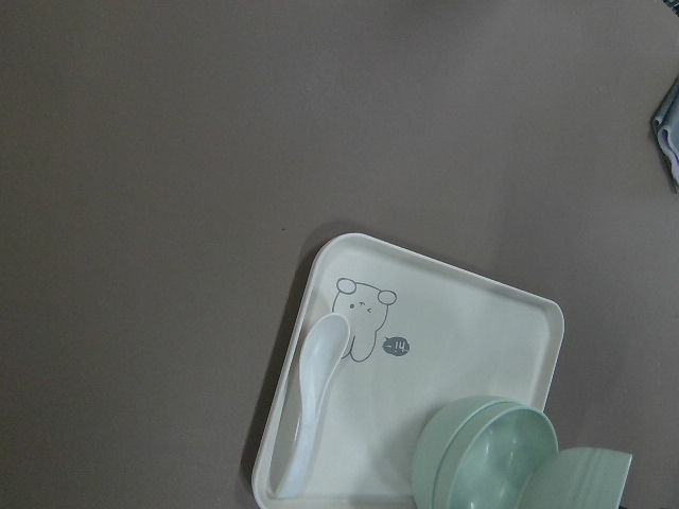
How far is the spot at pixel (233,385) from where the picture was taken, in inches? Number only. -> 14
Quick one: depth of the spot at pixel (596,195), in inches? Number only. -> 21
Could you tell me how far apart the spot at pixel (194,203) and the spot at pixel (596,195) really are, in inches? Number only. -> 17
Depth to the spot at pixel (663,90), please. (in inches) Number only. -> 23
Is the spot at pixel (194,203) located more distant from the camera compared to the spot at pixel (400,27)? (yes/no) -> No
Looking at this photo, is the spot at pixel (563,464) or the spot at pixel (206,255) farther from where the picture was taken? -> spot at pixel (563,464)
